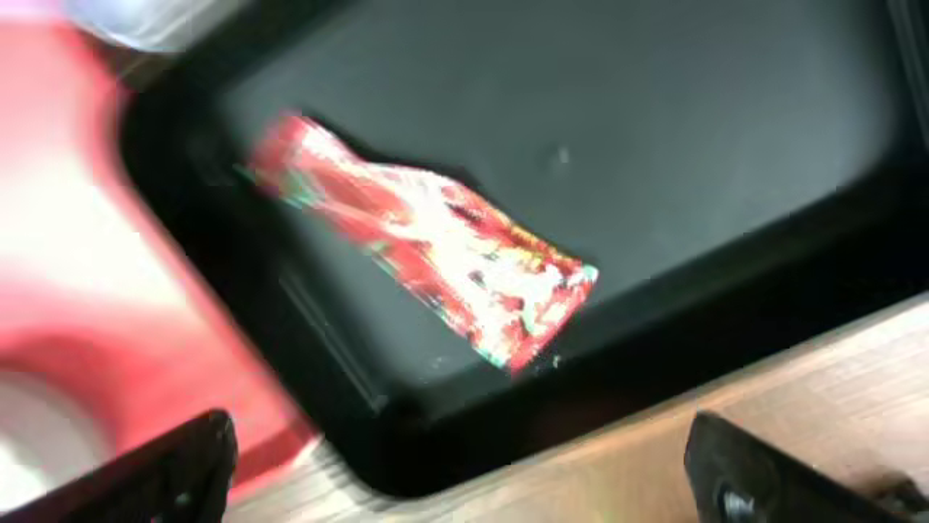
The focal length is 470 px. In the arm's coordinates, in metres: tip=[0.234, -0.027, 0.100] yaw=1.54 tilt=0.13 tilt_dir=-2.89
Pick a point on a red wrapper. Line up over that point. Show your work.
Red wrapper: pixel (434, 249)
Going straight down, the gripper lands at: (470, 271)
Offset right in the picture: about -0.014 m
Offset up in the picture: about 0.009 m
Picture right, in the arm's axes = (cos(yaw), sin(yaw)) = (cos(1.54), sin(1.54)) = (0.031, 1.000)
Picture up, in the arm's axes = (-sin(yaw), cos(yaw)) = (-1.000, 0.031)
Move = offset right * picture right + offset up * picture up = -0.014 * (0.031, 1.000) + 0.009 * (-1.000, 0.031) = (-0.009, -0.014) m
Goal = tip + move = (0.234, -0.027) + (-0.009, -0.014) = (0.225, -0.041) m
Distance to move = sqrt((-0.009)^2 + (-0.014)^2) = 0.017 m
Lined up already (within 0.02 m)? 0.017 < 0.02, so yes
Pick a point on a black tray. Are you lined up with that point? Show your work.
Black tray: pixel (682, 131)
Going straight down, the gripper lands at: (470, 271)
Offset right in the picture: about 0.078 m
Offset up in the picture: about 0.055 m
Picture right, in the arm's axes = (cos(yaw), sin(yaw)) = (cos(1.54), sin(1.54)) = (0.031, 1.000)
Picture up, in the arm's axes = (-sin(yaw), cos(yaw)) = (-1.000, 0.031)
Move = offset right * picture right + offset up * picture up = 0.078 * (0.031, 1.000) + 0.055 * (-1.000, 0.031) = (-0.053, 0.080) m
Goal = tip + move = (0.234, -0.027) + (-0.053, 0.080) = (0.181, 0.053) m
Distance to move = sqrt((-0.053)^2 + 0.080^2) = 0.096 m
Lined up (within 0.02 m)? 0.096 >= 0.02, so no
